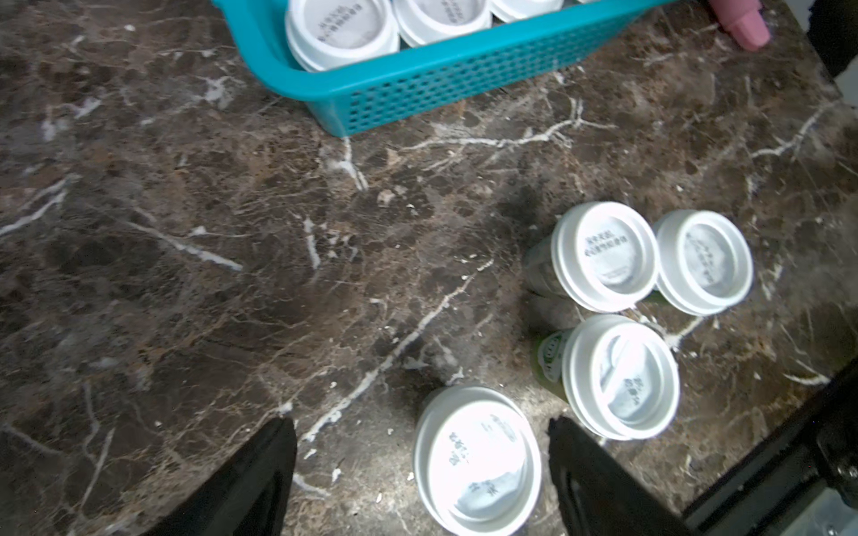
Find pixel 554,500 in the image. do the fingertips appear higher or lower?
higher
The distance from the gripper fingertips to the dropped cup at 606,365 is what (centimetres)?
about 15.3 cm
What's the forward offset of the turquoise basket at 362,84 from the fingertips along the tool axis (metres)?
about 0.119 m
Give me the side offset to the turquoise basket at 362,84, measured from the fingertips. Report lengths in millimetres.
left 31 mm
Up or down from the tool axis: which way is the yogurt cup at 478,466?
down
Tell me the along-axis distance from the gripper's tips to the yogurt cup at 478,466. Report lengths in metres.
about 0.038 m
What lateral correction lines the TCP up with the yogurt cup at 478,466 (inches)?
right 1.2 in
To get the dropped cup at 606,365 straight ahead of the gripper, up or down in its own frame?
down
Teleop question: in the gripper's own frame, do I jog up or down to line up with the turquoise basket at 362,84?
up
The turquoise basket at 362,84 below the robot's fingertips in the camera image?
no
